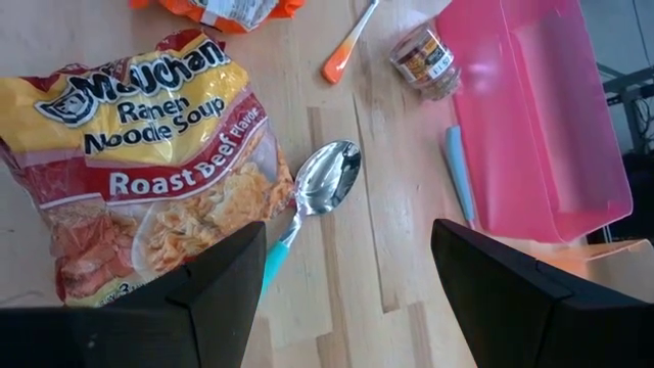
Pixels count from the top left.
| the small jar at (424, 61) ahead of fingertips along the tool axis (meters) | 0.190 |
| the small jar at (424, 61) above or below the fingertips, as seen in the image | above |
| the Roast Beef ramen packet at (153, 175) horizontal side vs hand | left |
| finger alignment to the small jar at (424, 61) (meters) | 0.070 right, then 0.052 up |
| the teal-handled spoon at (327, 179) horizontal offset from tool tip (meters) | 0.009 left |
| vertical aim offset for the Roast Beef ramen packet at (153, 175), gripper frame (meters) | 0.009 up |
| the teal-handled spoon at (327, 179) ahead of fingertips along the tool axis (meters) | 0.110 |
